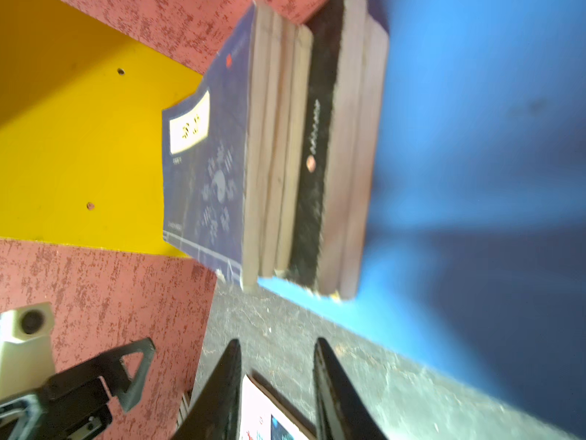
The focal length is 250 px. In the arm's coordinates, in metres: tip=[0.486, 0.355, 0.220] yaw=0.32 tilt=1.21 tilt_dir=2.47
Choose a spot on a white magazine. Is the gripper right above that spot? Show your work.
White magazine: at (268, 419)
Spot straight below the gripper: (360, 350)
Offset right in the picture ≈ -0.277 m
Offset up in the picture ≈ -0.093 m
Picture right, in the arm's axes = (cos(yaw), sin(yaw)) = (cos(0.32), sin(0.32)) = (0.949, 0.315)
Picture up, in the arm's axes = (-sin(yaw), cos(yaw)) = (-0.315, 0.949)
Move = offset right * picture right + offset up * picture up = -0.277 * (0.949, 0.315) + (-0.093) * (-0.315, 0.949) = (-0.234, -0.176) m
New position = tip + move = (0.486, 0.355) + (-0.234, -0.176) = (0.252, 0.179) m
Distance to move = sqrt((-0.234)^2 + (-0.176)^2) = 0.293 m
Lined up (within 0.02 m)? 0.293 >= 0.02, so no
